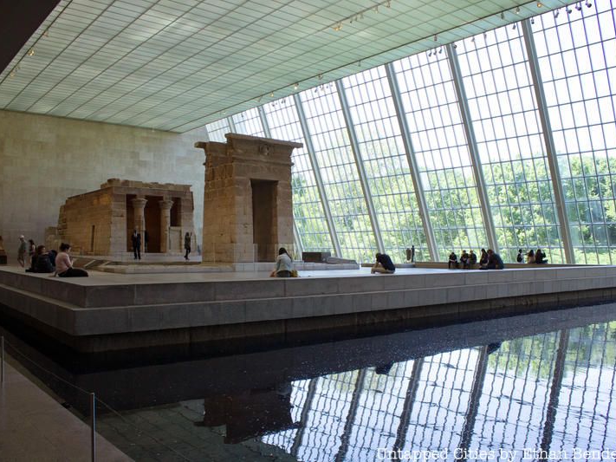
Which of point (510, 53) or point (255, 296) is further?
point (510, 53)

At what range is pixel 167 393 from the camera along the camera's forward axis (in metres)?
7.08

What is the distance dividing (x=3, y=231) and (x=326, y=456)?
37.7 m

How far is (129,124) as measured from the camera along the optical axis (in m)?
42.7

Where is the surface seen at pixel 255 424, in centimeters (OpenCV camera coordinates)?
(-56, 205, 594)

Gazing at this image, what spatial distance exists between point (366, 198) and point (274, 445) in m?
30.1

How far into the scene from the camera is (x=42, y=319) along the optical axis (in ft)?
35.7

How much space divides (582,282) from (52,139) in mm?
34892

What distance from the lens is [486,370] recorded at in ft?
28.0

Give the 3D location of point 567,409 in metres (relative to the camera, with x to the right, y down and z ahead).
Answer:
(2.97, 2.04, 6.45)

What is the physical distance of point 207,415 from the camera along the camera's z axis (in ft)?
20.3

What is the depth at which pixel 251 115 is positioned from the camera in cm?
4280

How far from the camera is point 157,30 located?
24.5m

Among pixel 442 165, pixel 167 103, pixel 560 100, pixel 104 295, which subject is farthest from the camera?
pixel 167 103

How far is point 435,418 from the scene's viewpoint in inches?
242

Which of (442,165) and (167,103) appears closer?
(442,165)

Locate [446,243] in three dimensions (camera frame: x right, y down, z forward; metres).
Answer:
(7.82, 0.69, 31.75)

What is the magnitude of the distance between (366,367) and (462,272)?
7.72 m

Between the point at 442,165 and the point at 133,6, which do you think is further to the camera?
the point at 442,165

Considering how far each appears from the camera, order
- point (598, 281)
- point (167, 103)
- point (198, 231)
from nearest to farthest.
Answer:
point (598, 281)
point (167, 103)
point (198, 231)

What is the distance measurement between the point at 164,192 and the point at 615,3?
2235 centimetres

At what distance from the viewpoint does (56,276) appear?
1263cm

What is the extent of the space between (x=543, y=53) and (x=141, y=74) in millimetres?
20568
